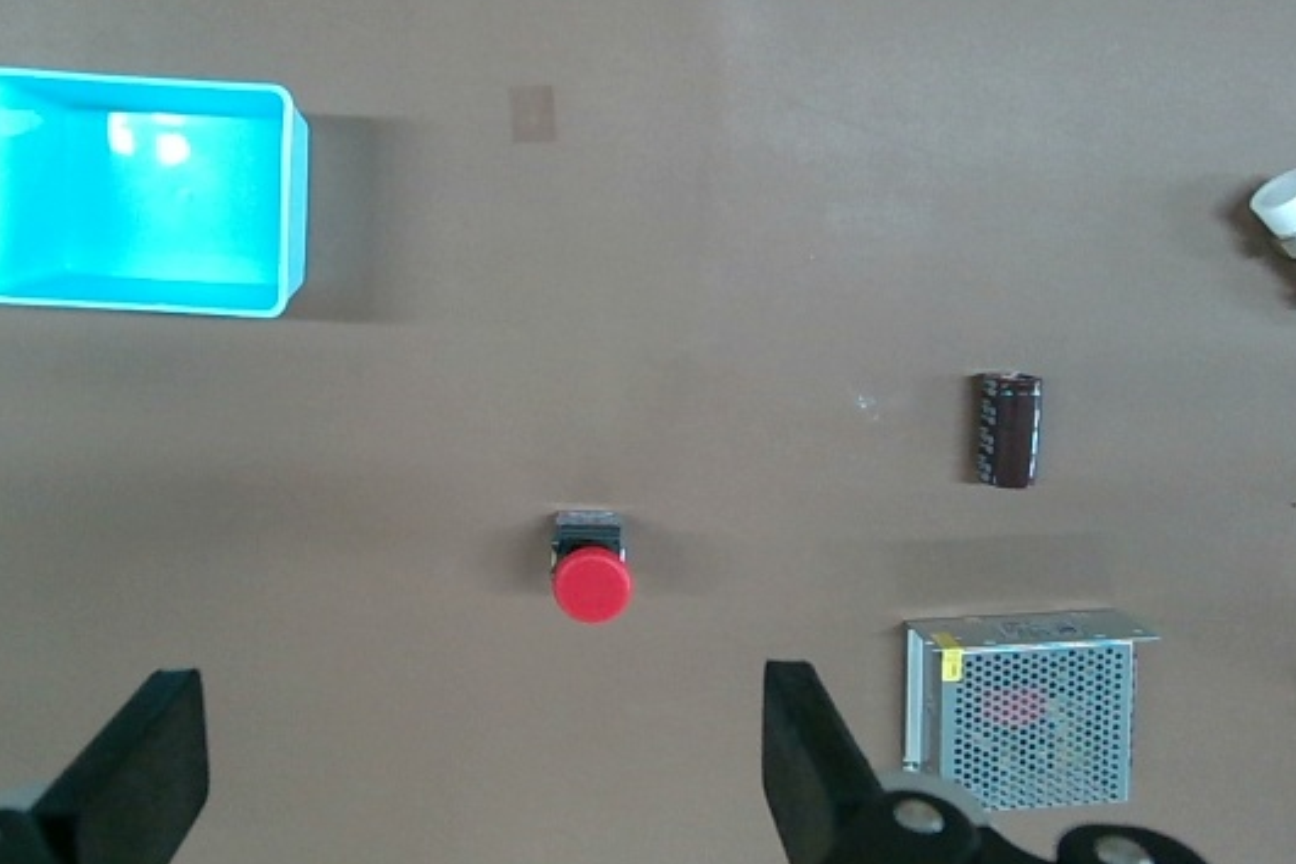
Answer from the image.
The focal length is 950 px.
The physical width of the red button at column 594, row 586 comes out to 3.8 centimeters.
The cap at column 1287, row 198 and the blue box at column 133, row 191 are 63.2 centimeters apart.
